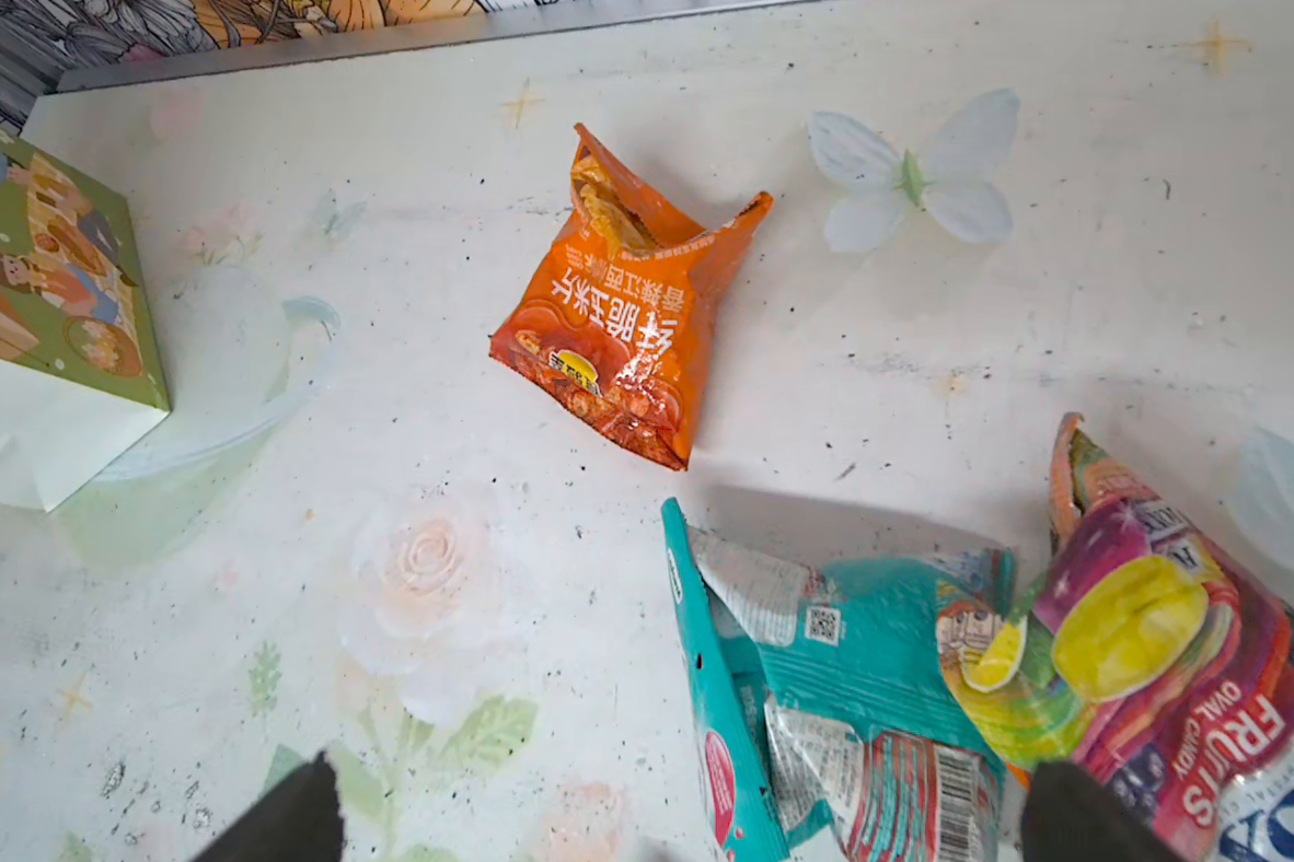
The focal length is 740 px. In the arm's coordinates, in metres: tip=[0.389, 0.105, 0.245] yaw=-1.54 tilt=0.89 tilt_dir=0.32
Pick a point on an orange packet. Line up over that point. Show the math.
Orange packet: at (631, 326)
Where the gripper would land: (840, 733)
Error right in the image ≈ -0.082 m
Error up in the image ≈ 0.157 m
Image right, in the arm's axes = (cos(yaw), sin(yaw)) = (cos(-1.54), sin(-1.54)) = (0.031, -1.000)
Image up, in the arm's axes = (-sin(yaw), cos(yaw)) = (1.000, 0.031)
Move = error right × image right + error up × image up = -0.082 × (0.031, -1.000) + 0.157 × (1.000, 0.031) = (0.154, 0.087) m
Goal = tip + move = (0.389, 0.105) + (0.154, 0.087) = (0.543, 0.192) m
Distance to move = √(0.154² + 0.087²) = 0.177 m
Lined up before the move (within 0.02 m)? 0.177 ≥ 0.02, so no
